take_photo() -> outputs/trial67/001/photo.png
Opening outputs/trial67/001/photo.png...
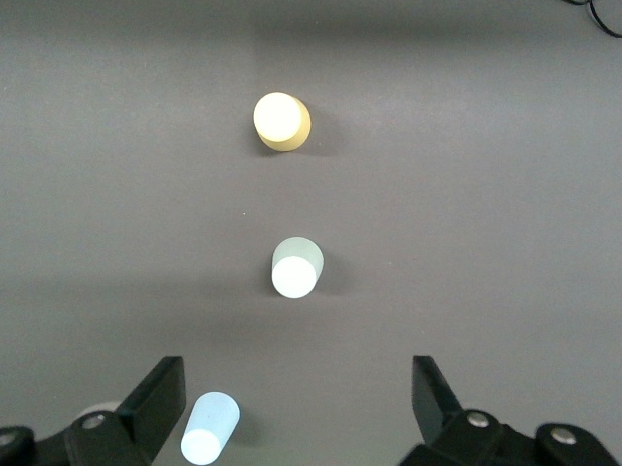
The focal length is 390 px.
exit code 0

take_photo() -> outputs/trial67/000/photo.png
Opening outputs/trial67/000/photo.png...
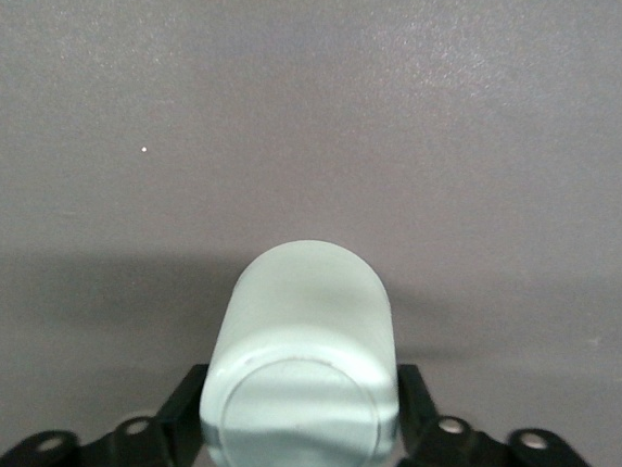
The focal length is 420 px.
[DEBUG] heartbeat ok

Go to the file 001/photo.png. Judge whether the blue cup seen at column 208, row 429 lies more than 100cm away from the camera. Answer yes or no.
no
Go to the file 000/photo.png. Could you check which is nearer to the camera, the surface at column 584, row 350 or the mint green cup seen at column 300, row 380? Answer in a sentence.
Weighing the surface at column 584, row 350 against the mint green cup seen at column 300, row 380 for camera distance, the nearer is the mint green cup seen at column 300, row 380.
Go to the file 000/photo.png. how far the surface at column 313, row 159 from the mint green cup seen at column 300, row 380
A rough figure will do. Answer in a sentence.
The direct distance between the surface at column 313, row 159 and the mint green cup seen at column 300, row 380 works out to 10cm.
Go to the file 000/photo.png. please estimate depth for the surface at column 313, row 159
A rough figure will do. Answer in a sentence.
The surface at column 313, row 159 appears at a camera distance of 19cm.
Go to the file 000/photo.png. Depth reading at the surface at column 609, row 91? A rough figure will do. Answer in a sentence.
The distance from the camera to the surface at column 609, row 91 comes out to 18cm.
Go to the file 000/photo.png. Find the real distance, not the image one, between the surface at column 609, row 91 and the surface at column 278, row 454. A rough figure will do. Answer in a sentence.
The distance from the surface at column 609, row 91 to the surface at column 278, row 454 is 20cm.
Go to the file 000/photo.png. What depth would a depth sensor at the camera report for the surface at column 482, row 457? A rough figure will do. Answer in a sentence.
The depth of the surface at column 482, row 457 is 10cm.
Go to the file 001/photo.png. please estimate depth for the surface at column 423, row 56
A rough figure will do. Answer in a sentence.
In camera coordinates, the surface at column 423, row 56 has a depth of 53cm.
